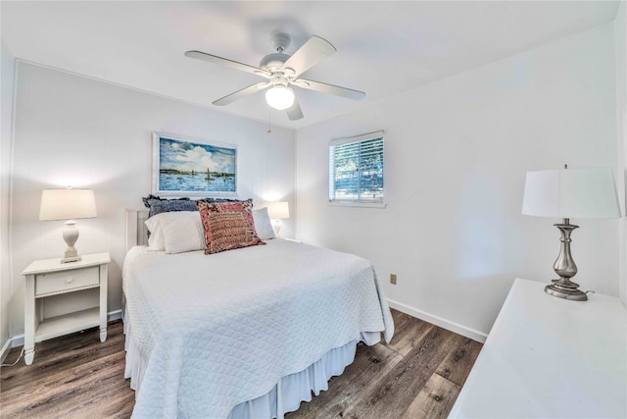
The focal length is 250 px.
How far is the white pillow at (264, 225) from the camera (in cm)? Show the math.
Edge pixels: (257, 209), (268, 239)
Physical size ~ 37.1 cm
Size in pixels = sqrt((268 - 257)**2 + (239 - 209)**2) = 32 px
Distance = focal length * physical size / size in pixels = 250 * 37.1 / 32 = 289.8 cm
